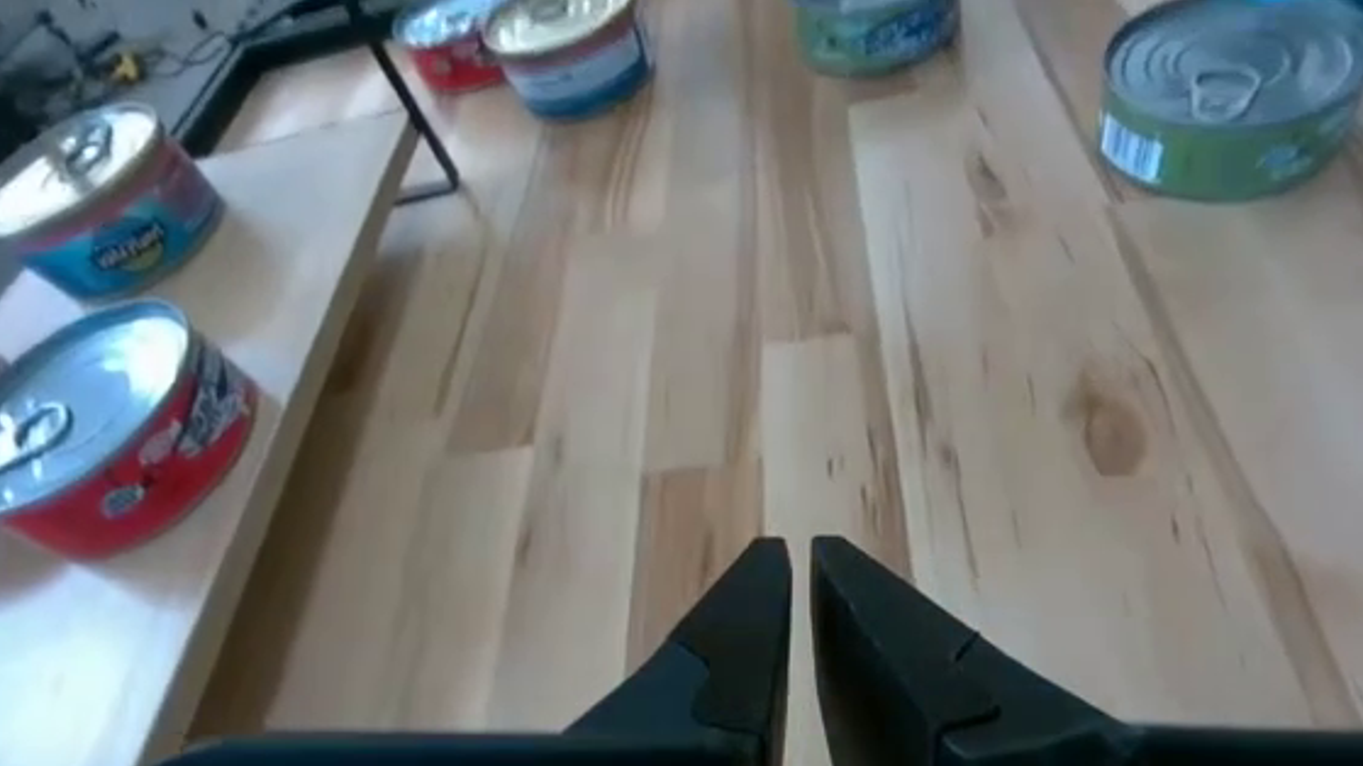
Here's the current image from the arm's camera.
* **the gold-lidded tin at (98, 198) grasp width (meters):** 0.076
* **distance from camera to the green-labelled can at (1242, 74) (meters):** 0.274
